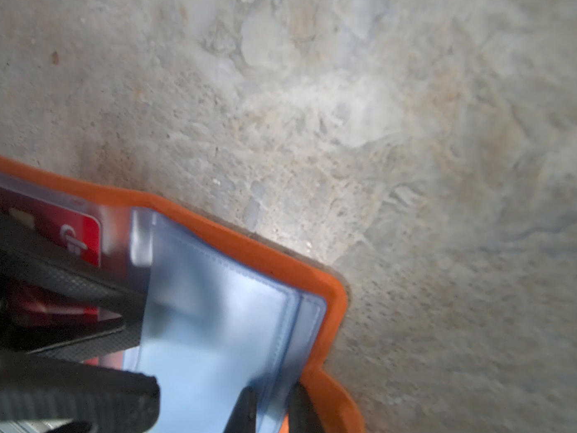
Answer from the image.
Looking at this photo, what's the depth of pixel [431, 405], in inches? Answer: I'd estimate 3.1 inches.
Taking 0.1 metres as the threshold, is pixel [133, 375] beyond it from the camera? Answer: no
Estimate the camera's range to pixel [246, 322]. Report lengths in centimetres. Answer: That's 8.5 centimetres.
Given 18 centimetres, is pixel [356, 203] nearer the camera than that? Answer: yes
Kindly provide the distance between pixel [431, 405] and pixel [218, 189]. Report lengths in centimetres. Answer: Around 8.6 centimetres, point to point.
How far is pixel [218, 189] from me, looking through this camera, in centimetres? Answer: It's about 8.7 centimetres away.
